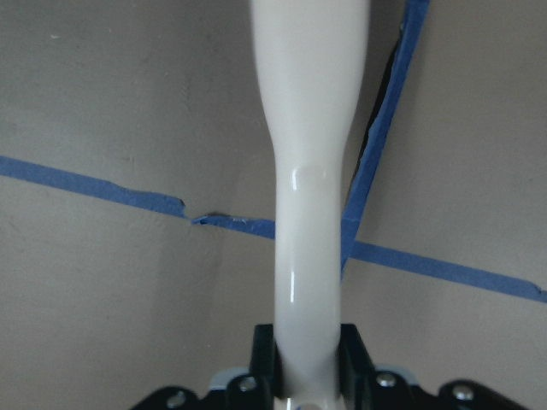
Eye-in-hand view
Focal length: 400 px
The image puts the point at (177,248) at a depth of 20.8 cm.
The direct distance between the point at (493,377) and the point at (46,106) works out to 27.8 cm.
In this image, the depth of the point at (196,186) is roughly 19.9 cm.
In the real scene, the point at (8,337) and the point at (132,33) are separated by 18.5 cm, point to point.
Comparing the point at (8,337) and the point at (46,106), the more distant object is the point at (8,337).
